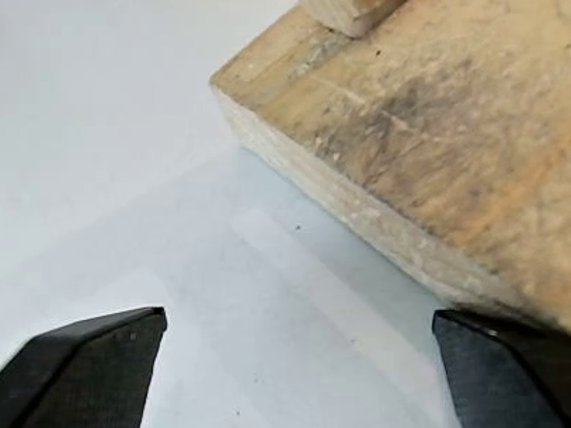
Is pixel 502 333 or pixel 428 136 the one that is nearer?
pixel 502 333

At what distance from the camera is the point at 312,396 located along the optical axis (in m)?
0.102

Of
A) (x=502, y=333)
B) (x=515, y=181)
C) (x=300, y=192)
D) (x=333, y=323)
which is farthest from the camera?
(x=300, y=192)

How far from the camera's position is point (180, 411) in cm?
11.1

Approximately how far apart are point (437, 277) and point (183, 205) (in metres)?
0.102

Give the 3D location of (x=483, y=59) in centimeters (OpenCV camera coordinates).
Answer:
(4.8, -3.7, 11.1)

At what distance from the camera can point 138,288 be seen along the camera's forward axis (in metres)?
0.147

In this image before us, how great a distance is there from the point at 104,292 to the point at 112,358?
82mm

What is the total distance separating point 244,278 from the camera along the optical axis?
0.442 feet

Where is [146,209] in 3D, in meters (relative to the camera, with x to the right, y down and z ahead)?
(-0.054, -0.001, 0.171)

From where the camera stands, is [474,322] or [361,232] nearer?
[474,322]

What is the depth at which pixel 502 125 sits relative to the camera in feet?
0.316

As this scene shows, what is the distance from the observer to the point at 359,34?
0.138 metres

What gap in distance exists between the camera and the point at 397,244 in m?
0.106

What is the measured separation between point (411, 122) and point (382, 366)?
60 mm

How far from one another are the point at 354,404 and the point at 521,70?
0.286ft

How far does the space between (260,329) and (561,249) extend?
0.254ft

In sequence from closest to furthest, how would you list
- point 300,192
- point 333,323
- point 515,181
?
point 515,181 < point 333,323 < point 300,192

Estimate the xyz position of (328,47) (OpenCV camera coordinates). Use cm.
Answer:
(1.4, -5.1, 14.3)

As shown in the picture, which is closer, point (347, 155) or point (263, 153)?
point (347, 155)

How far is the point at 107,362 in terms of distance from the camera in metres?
0.073

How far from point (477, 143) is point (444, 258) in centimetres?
2.7

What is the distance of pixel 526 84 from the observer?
0.331ft
